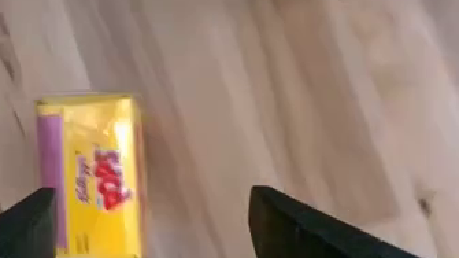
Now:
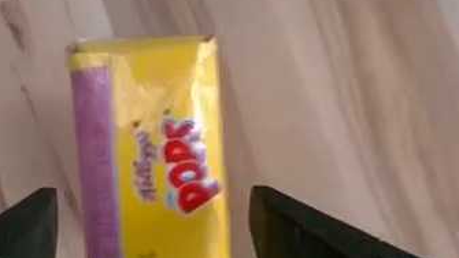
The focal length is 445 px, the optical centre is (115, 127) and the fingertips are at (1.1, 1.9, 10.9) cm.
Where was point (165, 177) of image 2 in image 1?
[95, 187]
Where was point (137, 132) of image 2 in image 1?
[78, 157]
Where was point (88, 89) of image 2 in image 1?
[46, 129]
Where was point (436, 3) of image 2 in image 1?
[337, 50]
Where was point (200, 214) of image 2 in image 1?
[117, 211]
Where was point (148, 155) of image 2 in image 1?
[84, 172]
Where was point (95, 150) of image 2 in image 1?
[51, 169]
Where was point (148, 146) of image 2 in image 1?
[84, 166]
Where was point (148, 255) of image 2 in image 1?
[83, 238]
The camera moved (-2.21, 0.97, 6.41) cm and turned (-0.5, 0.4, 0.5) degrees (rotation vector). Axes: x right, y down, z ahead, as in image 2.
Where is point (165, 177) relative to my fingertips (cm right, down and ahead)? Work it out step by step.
Match in image 1: (95, 187)
Lens distortion: small
Corrected for the turn = (95, 187) rotated by (0.5, -0.4, -0.5) degrees = (92, 183)
Parallax in x = 92 - 165 = -73 px
Pixels from centre = 92 - 115 = -23 px
Depth = (focal length * move right - pixels from centre * move ahead) / parallax = (445 * (-2.21) - (-23) * 6.41) / (-73) = (-983.45 - (-147.43)) / (-73) = -836.02 / (-73) = 11.5 cm
Right of the camera = (x - centre x) * depth / focal length = (165 - 115) * 11.5 / 445 = 1.3 cm
Down from the camera = (y - centre y) * depth / focal length = (177 - 127) * 11.5 / 445 = 1.3 cm
From the fingertips = (right, down, depth) - fingertips = (1.3, 1.3, 11.5) - (1.1, 1.9, 10.9) = (0.2, -0.6, 0.6) cm
If I closed now, would that point be between the fingertips? maybe
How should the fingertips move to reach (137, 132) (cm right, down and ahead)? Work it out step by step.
Match in image 1: (78, 157)
Lens distortion: small
Corrected for the turn = (78, 157) rotated by (0.5, -0.4, -0.5) degrees = (75, 153)
Parallax in x = 75 - 137 = -62 px
Pixels from centre = 75 - 115 = -40 px
Depth = (focal length * move right - pixels from centre * move ahead) / parallax = (445 * (-2.21) - (-40) * 6.41) / (-62) = (-983.45 - (-256.4)) / (-62) = -727.05 / (-62) = 11.7 cm
Right of the camera = (x - centre x) * depth / focal length = (137 - 115) * 11.7 / 445 = 0.6 cm
Down from the camera = (y - centre y) * depth / focal length = (132 - 127) * 11.7 / 445 = 0.1 cm
From the fingertips = (right, down, depth) - fingertips = (0.6, 0.1, 11.7) - (1.1, 1.9, 10.9) = (-0.5, -1.8, 0.8) cm
If I closed now, would that point be between the fingertips? maybe
